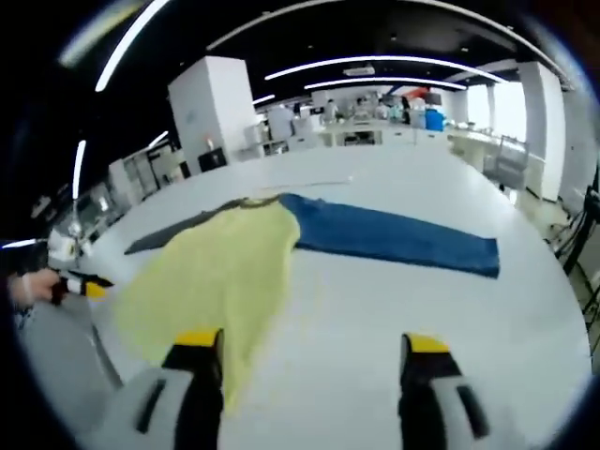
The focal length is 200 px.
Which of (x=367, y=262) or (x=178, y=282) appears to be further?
(x=178, y=282)

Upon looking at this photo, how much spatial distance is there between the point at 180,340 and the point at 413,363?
0.117 metres

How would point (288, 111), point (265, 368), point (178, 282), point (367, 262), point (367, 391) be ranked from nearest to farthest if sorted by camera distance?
point (367, 391) → point (265, 368) → point (367, 262) → point (178, 282) → point (288, 111)

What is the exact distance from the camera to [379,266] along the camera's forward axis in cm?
23.4

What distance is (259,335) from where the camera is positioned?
0.180 metres

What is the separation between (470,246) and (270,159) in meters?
1.045

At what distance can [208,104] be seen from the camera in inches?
82.95

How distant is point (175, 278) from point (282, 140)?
2.521m

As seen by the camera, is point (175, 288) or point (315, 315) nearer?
point (315, 315)

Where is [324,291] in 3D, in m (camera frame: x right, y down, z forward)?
(0.017, 0.056, 0.220)

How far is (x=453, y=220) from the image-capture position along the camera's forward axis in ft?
0.912

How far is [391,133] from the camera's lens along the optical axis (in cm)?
190.6

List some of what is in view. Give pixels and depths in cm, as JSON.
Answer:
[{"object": "yellow garment", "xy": [211, 277], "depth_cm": 27.1}, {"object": "blue garment", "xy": [394, 239], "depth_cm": 26.8}]

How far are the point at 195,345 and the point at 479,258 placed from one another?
31.6 centimetres

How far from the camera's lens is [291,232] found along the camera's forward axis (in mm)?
319

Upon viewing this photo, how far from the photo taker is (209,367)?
6.5 cm

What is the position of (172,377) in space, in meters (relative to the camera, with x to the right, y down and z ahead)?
(-0.055, 0.055, 0.051)

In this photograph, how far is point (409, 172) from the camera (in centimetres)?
49.6
